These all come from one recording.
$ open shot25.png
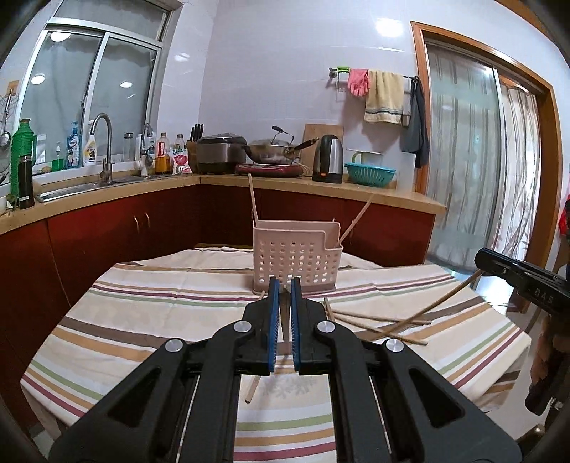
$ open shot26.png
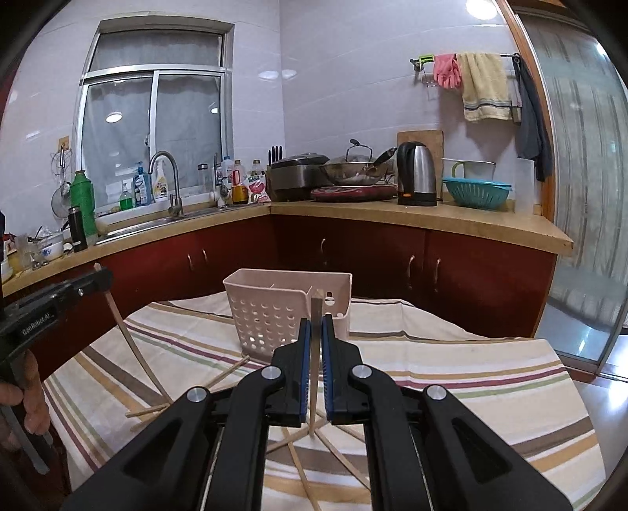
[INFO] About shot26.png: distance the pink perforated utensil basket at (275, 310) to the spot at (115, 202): 1406 millimetres
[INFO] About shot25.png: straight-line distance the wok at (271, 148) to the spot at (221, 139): 294 millimetres
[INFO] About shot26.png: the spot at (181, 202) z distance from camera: 1158 millimetres
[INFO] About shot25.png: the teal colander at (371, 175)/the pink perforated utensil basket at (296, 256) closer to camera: the pink perforated utensil basket
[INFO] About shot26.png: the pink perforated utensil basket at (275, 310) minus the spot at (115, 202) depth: -700 millimetres
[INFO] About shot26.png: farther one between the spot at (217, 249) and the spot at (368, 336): the spot at (217, 249)
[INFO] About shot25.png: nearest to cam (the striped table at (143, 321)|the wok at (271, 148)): the striped table
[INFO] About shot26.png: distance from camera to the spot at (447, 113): 856 millimetres
